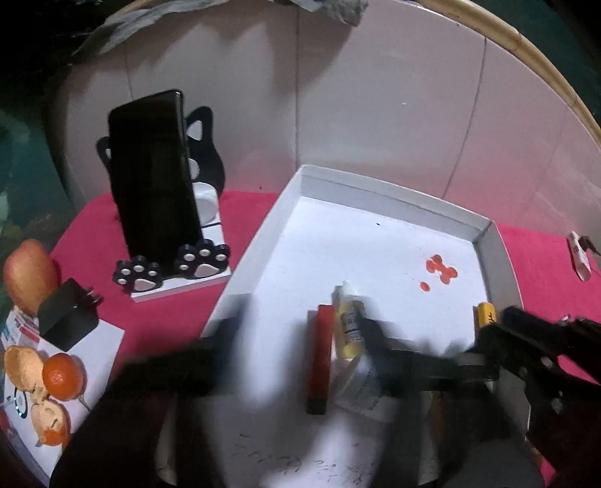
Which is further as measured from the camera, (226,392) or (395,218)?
(395,218)

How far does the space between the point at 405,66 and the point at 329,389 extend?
284 millimetres

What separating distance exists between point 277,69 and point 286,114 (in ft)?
0.163

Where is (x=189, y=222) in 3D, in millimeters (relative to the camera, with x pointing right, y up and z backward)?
(-87, 19, -174)

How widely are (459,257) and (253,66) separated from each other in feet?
0.981

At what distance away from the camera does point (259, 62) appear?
0.166 meters

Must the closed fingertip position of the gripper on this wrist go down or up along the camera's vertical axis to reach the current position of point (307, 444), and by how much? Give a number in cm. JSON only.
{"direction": "down", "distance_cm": 9.6}

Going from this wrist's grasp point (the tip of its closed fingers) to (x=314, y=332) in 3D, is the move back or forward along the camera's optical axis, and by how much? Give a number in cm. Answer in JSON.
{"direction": "forward", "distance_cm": 3.7}

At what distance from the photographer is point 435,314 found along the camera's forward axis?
176 mm

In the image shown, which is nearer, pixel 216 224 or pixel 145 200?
pixel 145 200

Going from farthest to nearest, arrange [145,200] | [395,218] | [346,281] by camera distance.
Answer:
[395,218] > [346,281] > [145,200]

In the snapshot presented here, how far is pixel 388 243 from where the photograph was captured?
0.231 m

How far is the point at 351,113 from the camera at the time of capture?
201 millimetres

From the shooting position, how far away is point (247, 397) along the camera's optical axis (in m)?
0.132

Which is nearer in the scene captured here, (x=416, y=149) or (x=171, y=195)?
(x=171, y=195)

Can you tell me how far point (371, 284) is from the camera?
19.7 cm

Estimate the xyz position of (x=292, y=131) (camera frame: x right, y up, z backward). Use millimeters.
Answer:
(-5, 119, -221)

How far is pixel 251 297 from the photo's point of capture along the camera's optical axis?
18.4cm

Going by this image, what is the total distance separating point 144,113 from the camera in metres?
0.139

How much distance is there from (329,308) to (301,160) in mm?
164

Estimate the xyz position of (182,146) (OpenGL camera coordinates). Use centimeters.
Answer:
(-9.3, 8.1, -15.9)

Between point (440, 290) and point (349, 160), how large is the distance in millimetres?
168

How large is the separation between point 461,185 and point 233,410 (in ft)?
1.123

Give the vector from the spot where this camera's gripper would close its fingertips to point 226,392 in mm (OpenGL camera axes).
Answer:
(-49, -67, -2)

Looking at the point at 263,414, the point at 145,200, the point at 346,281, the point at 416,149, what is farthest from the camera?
the point at 416,149

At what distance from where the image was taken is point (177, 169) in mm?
162

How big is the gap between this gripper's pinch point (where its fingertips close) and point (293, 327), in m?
0.049
